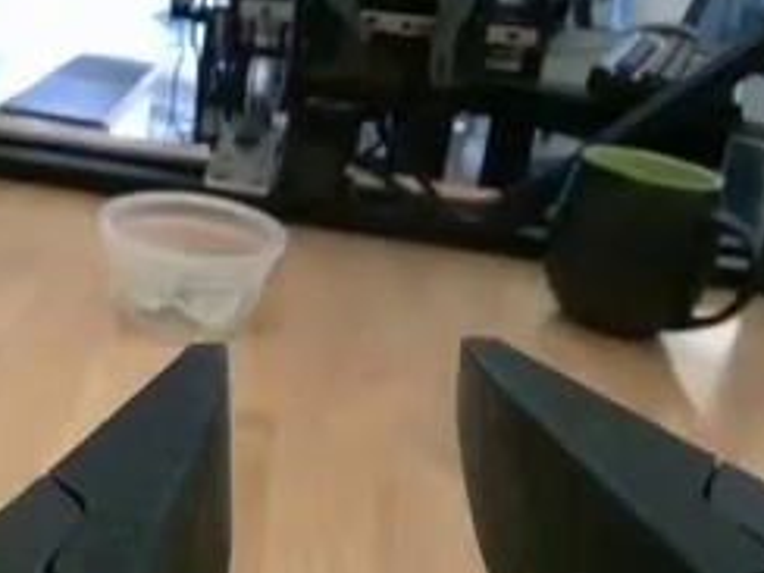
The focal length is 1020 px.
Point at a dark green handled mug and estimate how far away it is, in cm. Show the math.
Location: (640, 236)
Opposite edges: (619, 146), (658, 330)
Apparent span = sqrt((658 - 619)^2 + (330 - 146)^2) = 188 px
Physical span: about 12.0 cm
Distance = focal length * physical span / apparent span = 1020 * 12.0 / 188 = 65.1 cm
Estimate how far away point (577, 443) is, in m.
0.08
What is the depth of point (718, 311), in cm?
64.3
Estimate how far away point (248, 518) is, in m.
0.41
